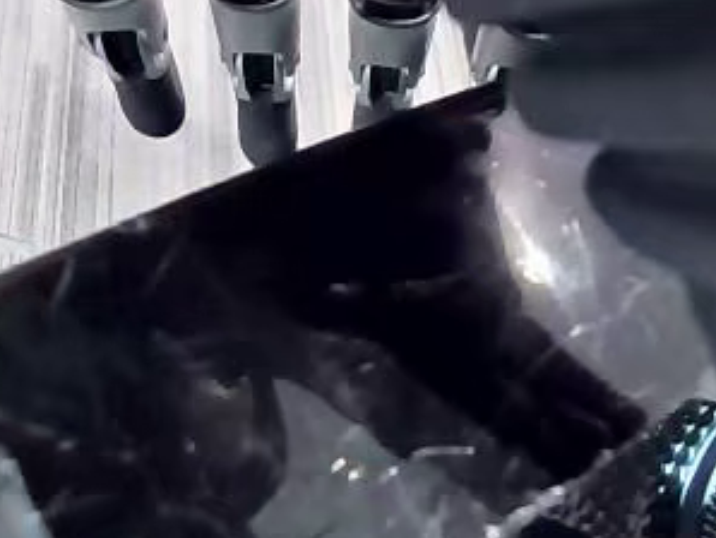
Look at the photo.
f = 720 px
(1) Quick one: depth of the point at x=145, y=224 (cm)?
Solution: about 11.8 cm
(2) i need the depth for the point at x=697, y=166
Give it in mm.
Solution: about 61 mm
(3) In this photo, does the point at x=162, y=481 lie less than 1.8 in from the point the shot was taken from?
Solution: no
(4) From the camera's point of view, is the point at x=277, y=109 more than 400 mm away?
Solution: no
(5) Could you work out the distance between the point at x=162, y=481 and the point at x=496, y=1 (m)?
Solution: about 0.079 m
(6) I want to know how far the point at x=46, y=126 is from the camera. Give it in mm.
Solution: about 740 mm
